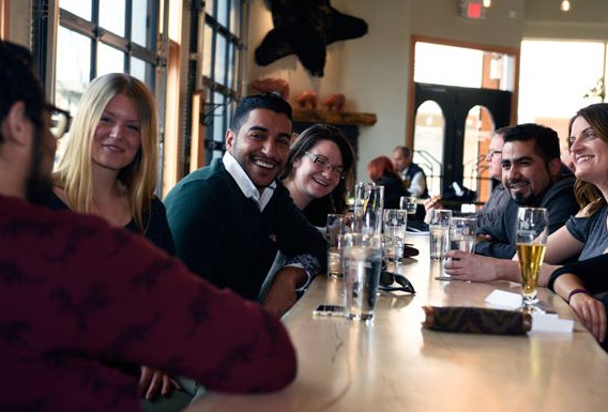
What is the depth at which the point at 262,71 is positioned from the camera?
1104 centimetres

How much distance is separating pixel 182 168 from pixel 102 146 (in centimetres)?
524

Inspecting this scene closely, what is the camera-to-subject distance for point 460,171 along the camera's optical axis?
12588mm

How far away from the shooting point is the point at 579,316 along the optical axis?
205cm

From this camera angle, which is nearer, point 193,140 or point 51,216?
point 51,216

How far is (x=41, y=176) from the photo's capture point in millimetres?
1188

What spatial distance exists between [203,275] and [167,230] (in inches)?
7.6

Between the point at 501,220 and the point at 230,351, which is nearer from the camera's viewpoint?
the point at 230,351

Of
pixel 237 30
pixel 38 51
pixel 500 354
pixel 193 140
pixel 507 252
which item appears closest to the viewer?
pixel 500 354

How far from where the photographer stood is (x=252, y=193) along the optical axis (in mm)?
3082

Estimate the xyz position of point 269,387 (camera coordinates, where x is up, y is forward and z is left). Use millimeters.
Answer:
(-213, 1100, 41)

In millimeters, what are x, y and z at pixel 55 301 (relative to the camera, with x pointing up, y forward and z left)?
(-104, 1041, 272)

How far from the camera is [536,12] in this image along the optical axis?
547 inches

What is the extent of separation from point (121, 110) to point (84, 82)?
299cm

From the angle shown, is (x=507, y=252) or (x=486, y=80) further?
(x=486, y=80)

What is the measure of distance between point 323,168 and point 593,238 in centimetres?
129

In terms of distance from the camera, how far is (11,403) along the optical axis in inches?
42.5

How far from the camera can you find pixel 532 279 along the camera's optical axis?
2.00m

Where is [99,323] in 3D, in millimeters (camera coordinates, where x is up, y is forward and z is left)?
(-130, 1045, 225)

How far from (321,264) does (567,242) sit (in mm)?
967

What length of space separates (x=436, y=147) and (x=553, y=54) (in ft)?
10.5

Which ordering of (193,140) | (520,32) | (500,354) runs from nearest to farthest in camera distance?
1. (500,354)
2. (193,140)
3. (520,32)

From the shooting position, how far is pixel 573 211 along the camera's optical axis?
3864 mm
